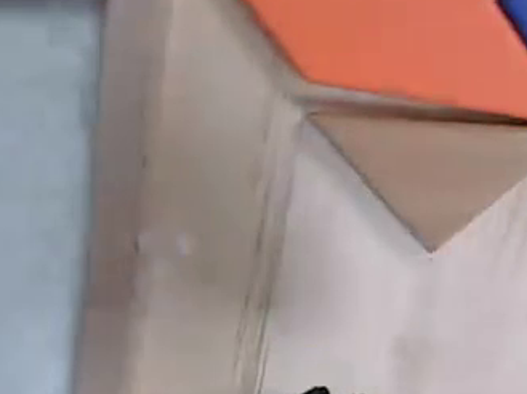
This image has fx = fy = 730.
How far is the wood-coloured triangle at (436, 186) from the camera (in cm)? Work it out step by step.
True size ≈ 2.6 cm
Edge pixels: (432, 250), (441, 123)
Size in pixels = √((441 − 432)² + (250 − 123)²) = 127 px
Depth = focal length × true size ÷ size in pixels = 730 × 2.6 ÷ 127 = 14.9 cm
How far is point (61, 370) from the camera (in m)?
0.167
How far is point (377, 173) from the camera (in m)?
0.147
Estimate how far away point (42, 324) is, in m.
0.164
